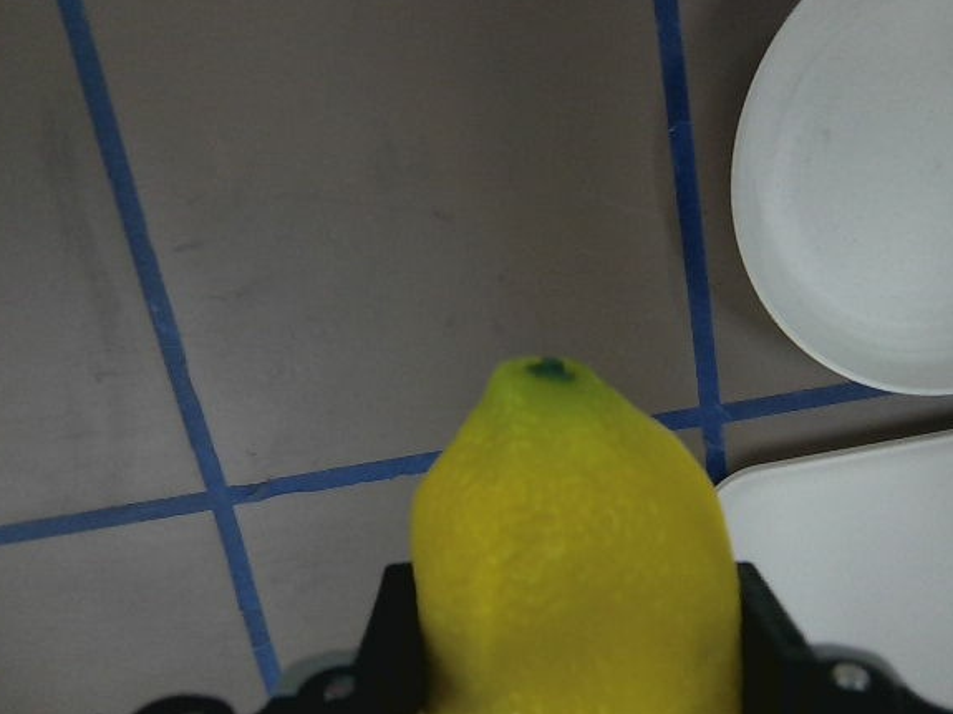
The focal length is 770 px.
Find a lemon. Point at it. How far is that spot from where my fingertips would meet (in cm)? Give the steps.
Where the fingertips would meet: pixel (568, 602), depth ≈ 16.0 cm
Lemon: pixel (577, 572), depth ≈ 12.6 cm
Ahead = object depth - fingertip depth = 12.6 - 16.0 = -3.4 cm
Right of the fingertips ≈ -0.1 cm
Down from the fingertips ≈ -1.7 cm
Distance = √(ahead² + right² + down²) = √((-3.4)² + (-0.1)² + (-1.7)²) = 3.8 cm
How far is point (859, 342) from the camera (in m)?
0.35
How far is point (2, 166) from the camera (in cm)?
32.2
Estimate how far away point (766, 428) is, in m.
0.37
